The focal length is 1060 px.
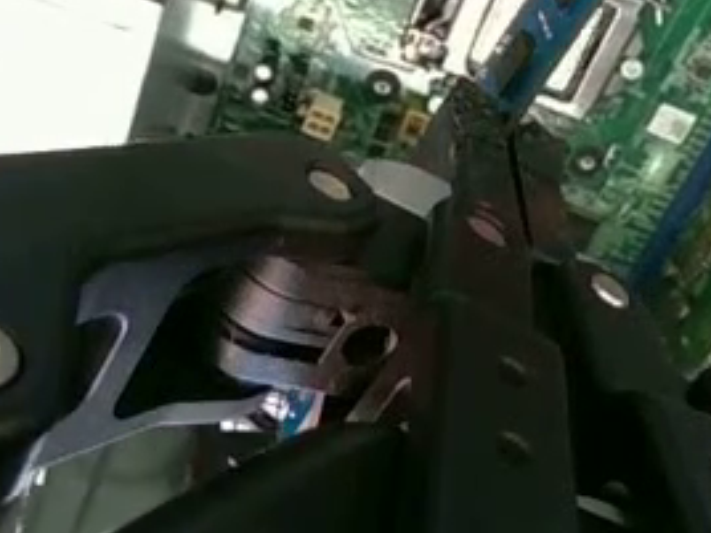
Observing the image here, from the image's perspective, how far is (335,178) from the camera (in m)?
0.12

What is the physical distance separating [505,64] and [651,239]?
0.21 meters

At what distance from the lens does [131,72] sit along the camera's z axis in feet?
0.64

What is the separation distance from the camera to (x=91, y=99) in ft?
0.65

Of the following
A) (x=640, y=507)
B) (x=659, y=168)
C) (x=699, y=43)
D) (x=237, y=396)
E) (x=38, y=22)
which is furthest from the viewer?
(x=659, y=168)

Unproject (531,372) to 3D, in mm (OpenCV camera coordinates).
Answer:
(16, 9, 94)

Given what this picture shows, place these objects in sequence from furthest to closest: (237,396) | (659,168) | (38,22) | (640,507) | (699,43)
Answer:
1. (659,168)
2. (699,43)
3. (38,22)
4. (237,396)
5. (640,507)

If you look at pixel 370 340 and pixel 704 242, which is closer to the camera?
pixel 370 340

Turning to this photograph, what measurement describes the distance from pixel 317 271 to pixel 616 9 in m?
0.24

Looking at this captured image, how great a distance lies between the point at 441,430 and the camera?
3.22 inches

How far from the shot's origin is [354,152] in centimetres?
35.9

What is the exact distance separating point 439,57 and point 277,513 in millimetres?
273

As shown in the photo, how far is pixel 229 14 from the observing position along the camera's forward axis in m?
0.34

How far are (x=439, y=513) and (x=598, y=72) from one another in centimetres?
28.0

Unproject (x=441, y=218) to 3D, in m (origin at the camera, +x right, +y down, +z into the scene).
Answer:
(0.010, -0.006, 0.123)

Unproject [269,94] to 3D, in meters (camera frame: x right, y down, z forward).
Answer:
(-0.028, -0.056, 0.345)

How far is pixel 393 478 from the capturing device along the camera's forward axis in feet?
0.28

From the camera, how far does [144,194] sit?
99 millimetres

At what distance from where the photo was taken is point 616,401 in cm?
10.1

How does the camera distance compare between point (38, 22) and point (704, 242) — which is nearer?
point (38, 22)

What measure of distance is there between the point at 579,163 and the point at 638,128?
23 millimetres

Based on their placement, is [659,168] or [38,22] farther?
[659,168]

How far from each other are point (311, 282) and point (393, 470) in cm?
3.2
